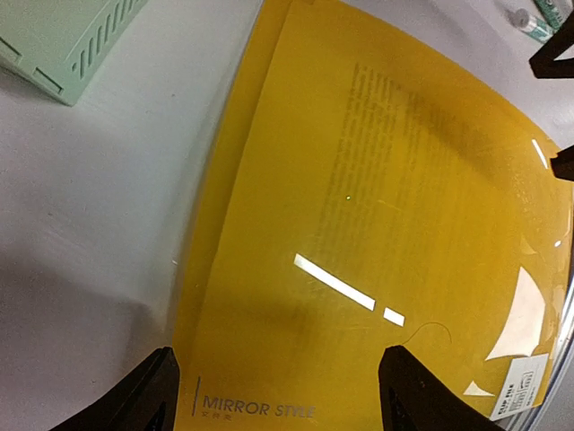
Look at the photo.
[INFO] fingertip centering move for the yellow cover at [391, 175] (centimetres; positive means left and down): (-5.6, -4.1)
